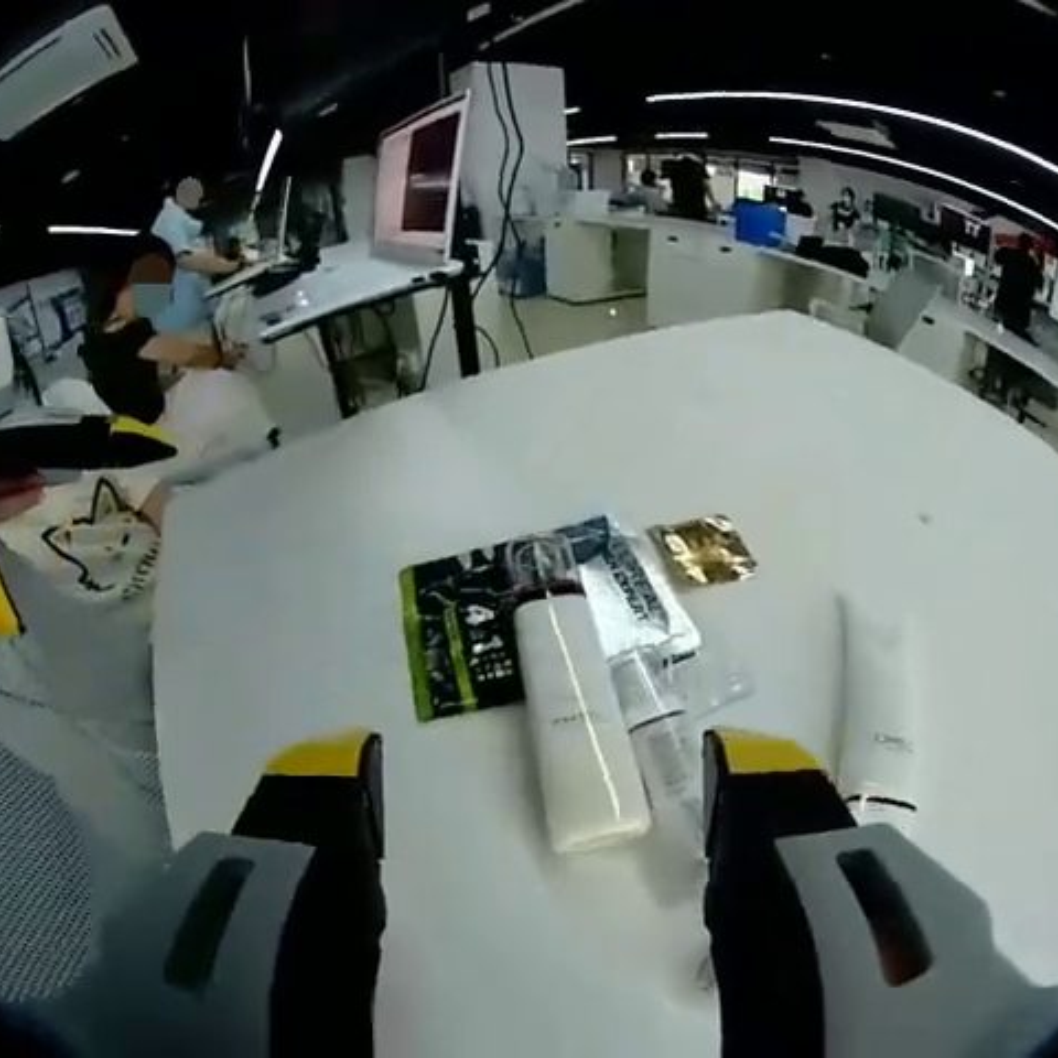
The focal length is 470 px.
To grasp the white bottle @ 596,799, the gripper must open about 3.8 centimetres.
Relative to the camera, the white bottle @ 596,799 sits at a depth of 15.5 centimetres.
